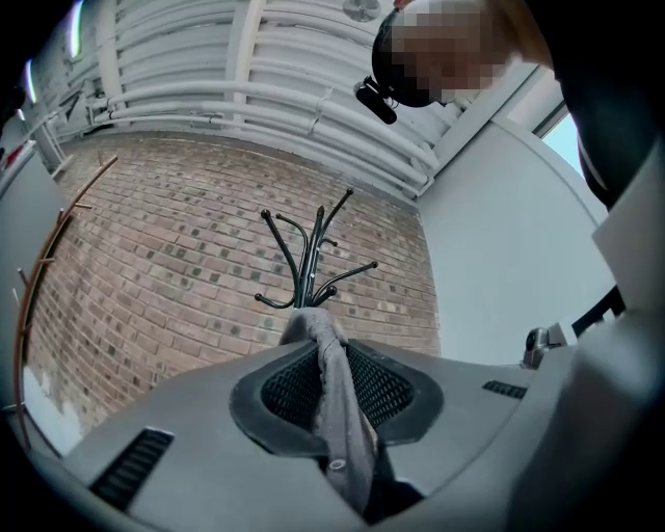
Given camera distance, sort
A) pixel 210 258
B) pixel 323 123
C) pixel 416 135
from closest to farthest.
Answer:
pixel 210 258 < pixel 323 123 < pixel 416 135

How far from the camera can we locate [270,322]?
577 mm

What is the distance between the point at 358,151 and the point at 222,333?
136.0 cm

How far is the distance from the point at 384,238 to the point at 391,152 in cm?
87.6

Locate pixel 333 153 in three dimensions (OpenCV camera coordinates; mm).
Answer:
(2, -861, 1064)

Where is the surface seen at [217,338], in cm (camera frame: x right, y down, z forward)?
(-42.9, 27.5, 47.7)

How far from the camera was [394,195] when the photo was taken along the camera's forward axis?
137.7cm

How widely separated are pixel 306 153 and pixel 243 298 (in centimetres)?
121.3

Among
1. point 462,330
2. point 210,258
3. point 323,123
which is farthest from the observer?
point 323,123

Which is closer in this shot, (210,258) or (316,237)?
(316,237)

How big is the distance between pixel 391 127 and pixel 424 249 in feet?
3.782

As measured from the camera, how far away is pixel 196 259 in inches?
21.79

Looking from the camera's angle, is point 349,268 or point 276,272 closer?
point 276,272

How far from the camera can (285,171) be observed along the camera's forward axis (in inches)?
38.28

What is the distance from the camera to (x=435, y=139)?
3.640 feet

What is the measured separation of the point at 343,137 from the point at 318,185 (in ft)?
1.302

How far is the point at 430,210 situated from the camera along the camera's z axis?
4.207 ft

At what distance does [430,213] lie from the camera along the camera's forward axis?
127.1 cm

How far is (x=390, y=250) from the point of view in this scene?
39.64 inches

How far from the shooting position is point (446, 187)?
114.7 centimetres

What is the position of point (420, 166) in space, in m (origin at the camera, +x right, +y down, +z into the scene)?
(0.795, -0.892, 1.185)

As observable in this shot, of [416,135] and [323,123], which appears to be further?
[416,135]

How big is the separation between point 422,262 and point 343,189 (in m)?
0.811
